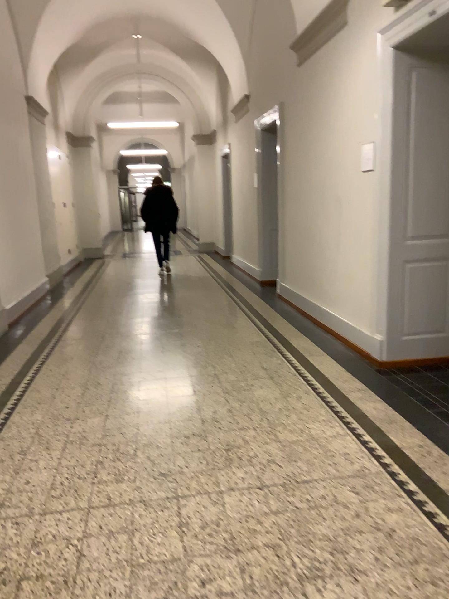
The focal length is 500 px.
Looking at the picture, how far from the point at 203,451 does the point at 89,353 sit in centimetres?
209

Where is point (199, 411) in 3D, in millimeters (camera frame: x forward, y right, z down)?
(3205, -159, 765)

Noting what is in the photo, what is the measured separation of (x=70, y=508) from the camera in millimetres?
2234

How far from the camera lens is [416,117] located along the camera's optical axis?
143 inches

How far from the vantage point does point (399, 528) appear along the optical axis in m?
2.03

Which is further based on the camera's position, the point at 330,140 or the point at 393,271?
the point at 330,140

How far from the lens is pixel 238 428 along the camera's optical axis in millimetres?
2961

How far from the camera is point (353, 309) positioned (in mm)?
4469

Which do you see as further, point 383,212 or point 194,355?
point 194,355

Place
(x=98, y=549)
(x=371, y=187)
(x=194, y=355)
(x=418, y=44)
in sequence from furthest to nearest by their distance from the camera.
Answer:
(x=194, y=355) → (x=371, y=187) → (x=418, y=44) → (x=98, y=549)

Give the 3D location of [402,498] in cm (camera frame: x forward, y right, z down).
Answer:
(222, 80, 92)

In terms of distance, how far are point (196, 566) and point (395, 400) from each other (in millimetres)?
1904

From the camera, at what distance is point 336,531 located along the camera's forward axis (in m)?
2.01

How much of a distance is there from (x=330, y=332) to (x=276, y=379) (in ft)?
4.27

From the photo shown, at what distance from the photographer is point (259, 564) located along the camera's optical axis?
6.07ft

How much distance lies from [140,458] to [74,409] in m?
0.86

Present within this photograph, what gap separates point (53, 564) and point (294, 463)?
1214 mm

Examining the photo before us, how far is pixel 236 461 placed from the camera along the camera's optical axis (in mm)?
2582

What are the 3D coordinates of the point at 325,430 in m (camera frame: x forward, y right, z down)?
(2.89, 0.59, 0.80)

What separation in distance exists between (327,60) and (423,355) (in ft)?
9.11

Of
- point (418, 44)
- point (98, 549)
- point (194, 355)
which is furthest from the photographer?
point (194, 355)

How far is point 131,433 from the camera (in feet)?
9.66

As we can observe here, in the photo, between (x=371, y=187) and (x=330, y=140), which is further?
(x=330, y=140)
